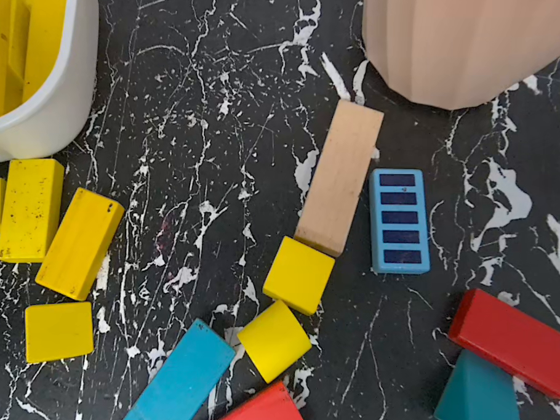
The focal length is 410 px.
Input: Is the width of the short yellow block seen at <93, 215> under 4.3 cm?
(A) Yes (B) No
Output: (A)
Input: Which direction must the short yellow block seen at <93, 215> be moved, horizontally, to be centred in the photograph?
(A) left (B) right
Output: (B)
Input: To put the small rounded yellow wooden block seen at <274, 339> where the short yellow block seen at <93, 215> is, should it go right or left in the photo?
(A) left (B) right
Output: (A)
Input: Picture-wise, does getting the short yellow block seen at <93, 215> to the small rounded yellow wooden block seen at <274, 339> require moving it down or up?
(A) up (B) down
Output: (B)
